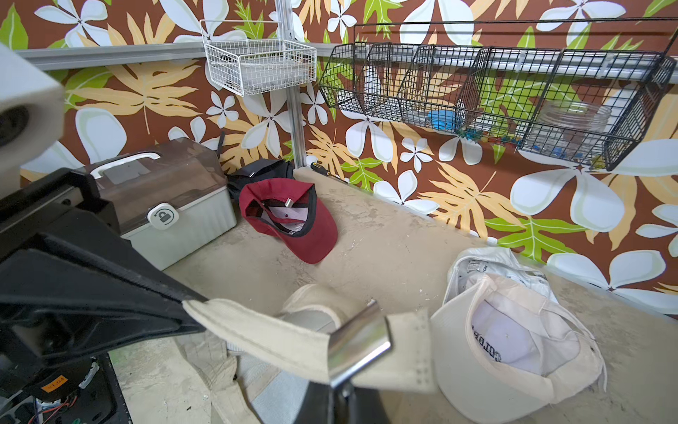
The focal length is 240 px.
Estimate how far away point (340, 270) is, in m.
0.558
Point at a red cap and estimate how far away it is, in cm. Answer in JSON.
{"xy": [300, 221], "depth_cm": 64.0}
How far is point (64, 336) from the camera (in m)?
0.117
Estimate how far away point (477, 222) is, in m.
0.653
